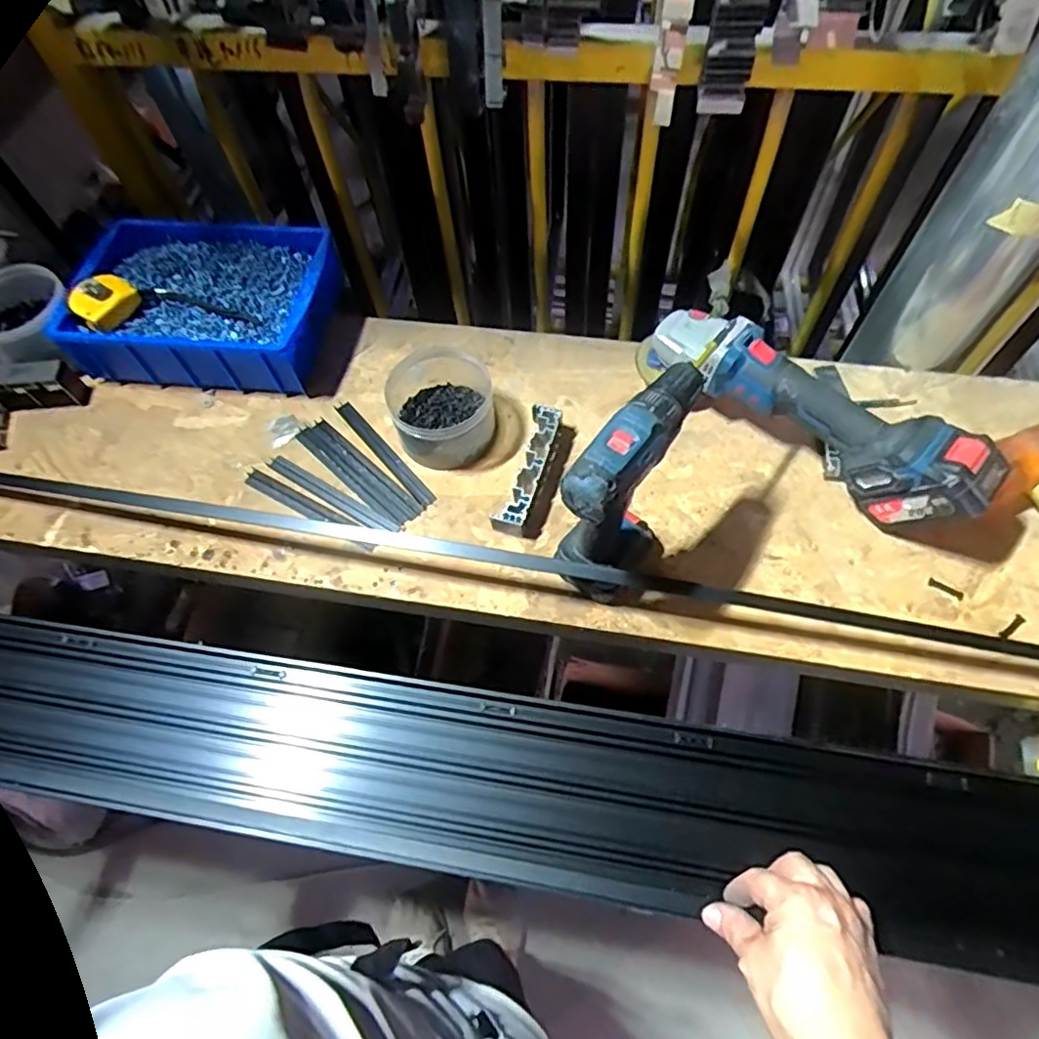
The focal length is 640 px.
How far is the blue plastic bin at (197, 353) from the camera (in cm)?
76.7
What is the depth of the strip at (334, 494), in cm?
70.6
